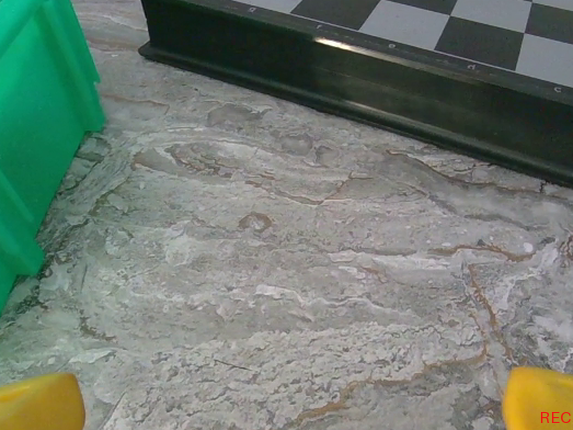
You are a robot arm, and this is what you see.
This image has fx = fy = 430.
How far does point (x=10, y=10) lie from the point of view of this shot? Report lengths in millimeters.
The z-distance from the camera to point (x=10, y=10) is 161 millimetres.

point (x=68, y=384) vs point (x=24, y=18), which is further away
Comparing point (x=24, y=18) and point (x=68, y=384), the more distant object is point (x=24, y=18).

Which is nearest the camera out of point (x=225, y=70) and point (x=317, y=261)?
Of point (x=225, y=70) and point (x=317, y=261), nearest the camera position is point (x=317, y=261).

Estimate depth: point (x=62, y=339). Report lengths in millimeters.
The camera sees point (x=62, y=339) at a depth of 162 millimetres.

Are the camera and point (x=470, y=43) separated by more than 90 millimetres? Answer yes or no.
yes

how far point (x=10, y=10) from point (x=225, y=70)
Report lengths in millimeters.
Point (x=10, y=10) and point (x=225, y=70) are 121 millimetres apart.

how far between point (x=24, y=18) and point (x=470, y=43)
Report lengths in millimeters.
Straight-line distance, point (x=24, y=18) to point (x=470, y=43): 201 millimetres.

